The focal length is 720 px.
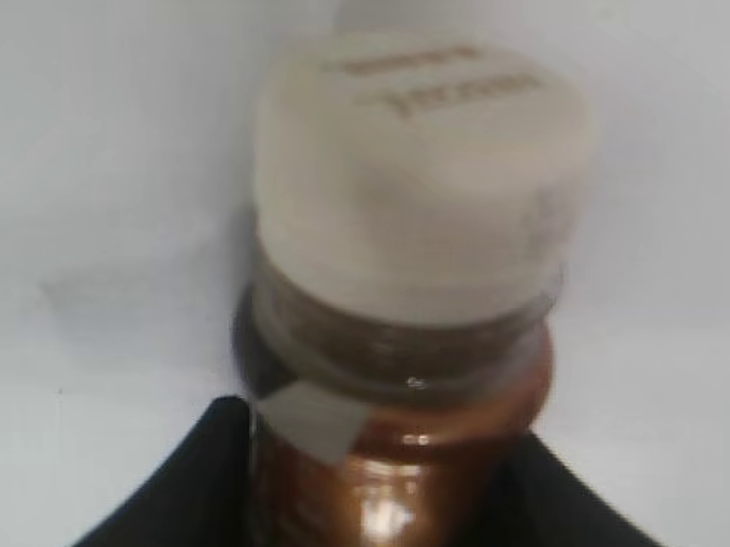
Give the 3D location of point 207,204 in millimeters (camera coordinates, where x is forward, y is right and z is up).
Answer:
(107, -23, 10)

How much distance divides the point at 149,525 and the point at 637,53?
0.082 meters

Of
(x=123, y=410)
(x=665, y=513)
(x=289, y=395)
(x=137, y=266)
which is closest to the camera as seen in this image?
(x=289, y=395)

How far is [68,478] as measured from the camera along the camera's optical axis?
0.148 meters

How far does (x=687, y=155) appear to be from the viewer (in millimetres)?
103

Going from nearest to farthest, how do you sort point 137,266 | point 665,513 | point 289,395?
point 289,395
point 137,266
point 665,513

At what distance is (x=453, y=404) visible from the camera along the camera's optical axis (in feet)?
0.250

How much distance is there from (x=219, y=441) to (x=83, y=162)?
44 millimetres

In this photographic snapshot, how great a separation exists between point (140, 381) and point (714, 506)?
11.8cm

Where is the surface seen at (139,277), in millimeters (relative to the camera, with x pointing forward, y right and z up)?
(116, -36, -1)

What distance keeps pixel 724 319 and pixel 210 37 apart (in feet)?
0.302

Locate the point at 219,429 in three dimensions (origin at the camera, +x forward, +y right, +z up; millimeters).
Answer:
(105, -21, -23)

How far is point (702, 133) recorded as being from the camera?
0.101 meters

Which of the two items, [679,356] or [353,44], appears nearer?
[353,44]

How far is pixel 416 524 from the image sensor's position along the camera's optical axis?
3.11 inches

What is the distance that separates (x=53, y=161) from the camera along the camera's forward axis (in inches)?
4.03

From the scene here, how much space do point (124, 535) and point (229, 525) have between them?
2.1 centimetres

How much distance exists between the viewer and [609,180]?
10.5 centimetres

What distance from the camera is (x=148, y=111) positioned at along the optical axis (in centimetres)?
9.8

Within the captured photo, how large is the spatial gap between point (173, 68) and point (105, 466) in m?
0.087

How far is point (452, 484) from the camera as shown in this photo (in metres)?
0.078

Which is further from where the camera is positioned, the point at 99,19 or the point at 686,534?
the point at 686,534
